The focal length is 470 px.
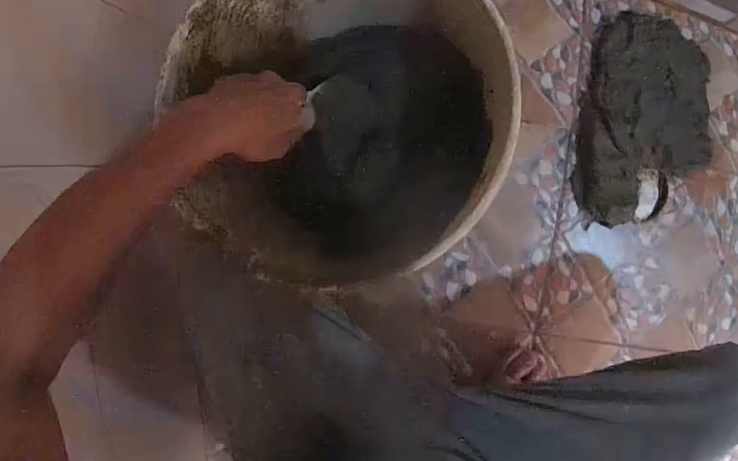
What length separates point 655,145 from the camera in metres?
0.552

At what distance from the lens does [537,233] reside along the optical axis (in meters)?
0.631

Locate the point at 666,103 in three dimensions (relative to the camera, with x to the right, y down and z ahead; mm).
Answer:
(411, -189, 541)

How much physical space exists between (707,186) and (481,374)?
0.453 m

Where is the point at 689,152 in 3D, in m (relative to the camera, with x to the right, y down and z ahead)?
(0.460, -0.123, 0.554)

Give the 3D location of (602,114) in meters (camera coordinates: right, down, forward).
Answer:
(0.309, -0.162, 0.558)

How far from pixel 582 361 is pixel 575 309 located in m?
0.082

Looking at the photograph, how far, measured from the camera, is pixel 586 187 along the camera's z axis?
60.4 centimetres

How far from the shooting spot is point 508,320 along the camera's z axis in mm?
644

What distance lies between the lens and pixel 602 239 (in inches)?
24.07

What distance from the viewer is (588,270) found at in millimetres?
618

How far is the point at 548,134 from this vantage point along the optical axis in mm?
611

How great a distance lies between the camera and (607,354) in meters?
0.615

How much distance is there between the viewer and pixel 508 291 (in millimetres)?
640
